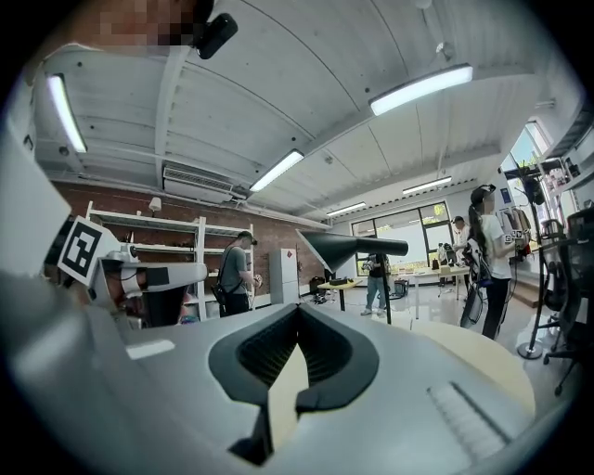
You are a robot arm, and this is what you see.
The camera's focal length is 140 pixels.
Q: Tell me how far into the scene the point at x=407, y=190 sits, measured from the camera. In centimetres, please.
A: Somewhere near 244.2 cm.
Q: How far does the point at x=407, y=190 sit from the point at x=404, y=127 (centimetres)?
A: About 150.3 cm.
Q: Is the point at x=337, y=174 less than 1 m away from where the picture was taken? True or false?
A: false
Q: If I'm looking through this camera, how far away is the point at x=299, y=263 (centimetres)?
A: 377.6 cm from the camera.
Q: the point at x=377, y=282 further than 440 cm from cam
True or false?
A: false
